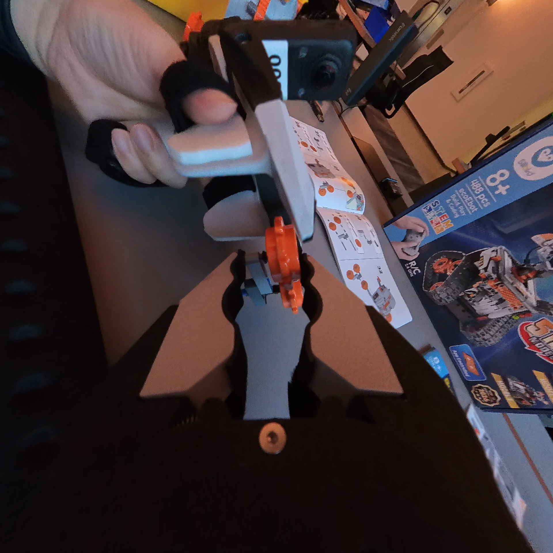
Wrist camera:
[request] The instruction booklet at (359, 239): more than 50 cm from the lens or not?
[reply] no
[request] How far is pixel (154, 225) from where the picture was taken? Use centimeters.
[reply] 17.4 cm
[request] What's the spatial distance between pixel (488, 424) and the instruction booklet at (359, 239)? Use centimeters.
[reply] 33.8 cm
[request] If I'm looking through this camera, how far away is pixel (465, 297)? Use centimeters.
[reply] 33.8 cm
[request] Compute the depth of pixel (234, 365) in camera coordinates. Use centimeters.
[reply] 7.2 cm
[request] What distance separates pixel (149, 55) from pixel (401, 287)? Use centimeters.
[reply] 38.3 cm
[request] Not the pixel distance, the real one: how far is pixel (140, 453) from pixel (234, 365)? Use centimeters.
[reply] 3.0 cm
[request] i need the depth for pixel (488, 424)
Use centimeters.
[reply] 34.6 cm
